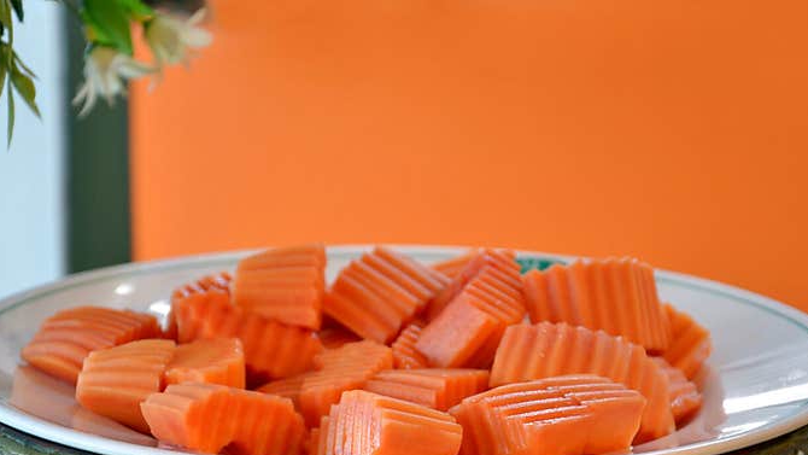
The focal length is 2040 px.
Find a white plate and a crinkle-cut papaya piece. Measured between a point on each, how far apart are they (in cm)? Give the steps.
White plate: pixel (735, 384), depth: about 63.1 cm
Crinkle-cut papaya piece: pixel (587, 394), depth: about 56.0 cm
Gap across the image: about 5.2 cm
Depth gap = 63.1 - 56.0 = 7.1 cm
Distance = sqrt(gap across the image^2 + depth gap^2) = sqrt(5.2^2 + 7.1^2) = 8.8 cm
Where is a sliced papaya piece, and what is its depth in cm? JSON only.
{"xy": [584, 360], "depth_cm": 60.6}
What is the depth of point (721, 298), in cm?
70.4
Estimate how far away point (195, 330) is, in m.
0.643
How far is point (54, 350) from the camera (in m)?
0.625
